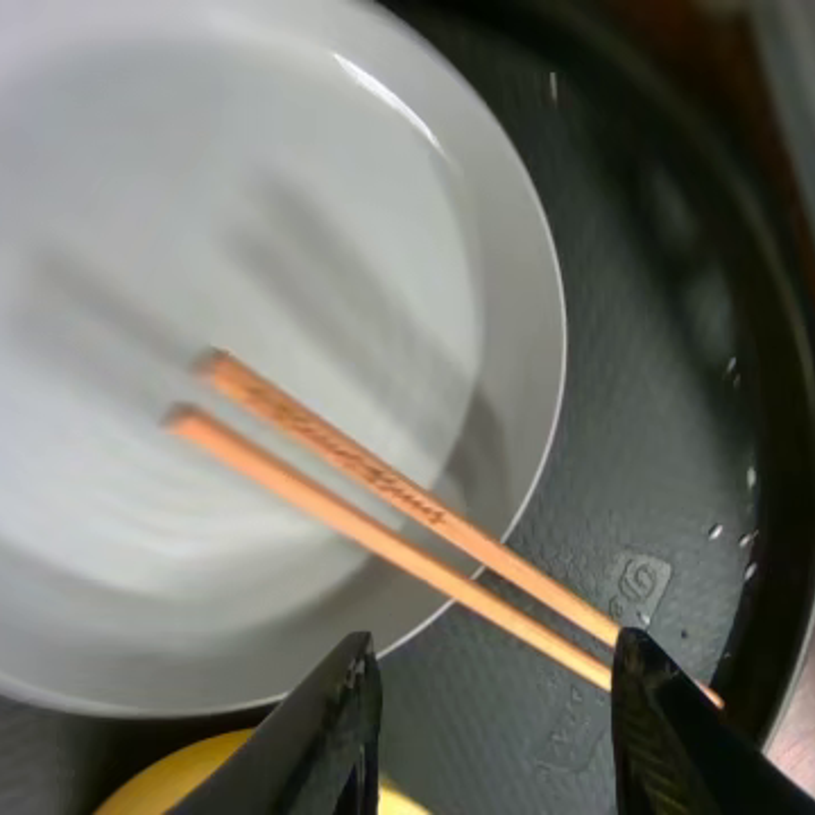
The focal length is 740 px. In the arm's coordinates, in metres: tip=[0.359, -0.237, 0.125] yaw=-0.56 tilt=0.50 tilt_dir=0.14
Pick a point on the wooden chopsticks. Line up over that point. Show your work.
Wooden chopsticks: at (383, 483)
Going straight down, the gripper lands at: (349, 494)
Offset right in the picture: about 0.008 m
Offset up in the picture: about 0.002 m
Picture right, in the arm's axes = (cos(yaw), sin(yaw)) = (cos(-0.56), sin(-0.56)) = (0.847, -0.531)
Picture up, in the arm's axes = (-sin(yaw), cos(yaw)) = (0.531, 0.847)
Move = offset right * picture right + offset up * picture up = 0.008 * (0.847, -0.531) + 0.002 * (0.531, 0.847) = (0.008, -0.003) m
New position = tip + move = (0.359, -0.237) + (0.008, -0.003) = (0.367, -0.240) m
Distance to move = sqrt(0.008^2 + (-0.003)^2) = 0.009 m
Lined up before moving (within 0.02 m)? 0.009 < 0.02, so yes
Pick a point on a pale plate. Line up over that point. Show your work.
Pale plate: at (50, 340)
Going straight down, the gripper lands at: (349, 494)
Offset right in the picture: about -0.067 m
Offset up in the picture: about 0.037 m
Picture right, in the arm's axes = (cos(yaw), sin(yaw)) = (cos(-0.56), sin(-0.56)) = (0.847, -0.531)
Picture up, in the arm's axes = (-sin(yaw), cos(yaw)) = (0.531, 0.847)
Move = offset right * picture right + offset up * picture up = -0.067 * (0.847, -0.531) + 0.037 * (0.531, 0.847) = (-0.037, 0.067) m
New position = tip + move = (0.359, -0.237) + (-0.037, 0.067) = (0.322, -0.170) m
Distance to move = sqrt((-0.037)^2 + 0.067^2) = 0.077 m
Lined up before moving (within 0.02 m)? 0.077 >= 0.02, so no
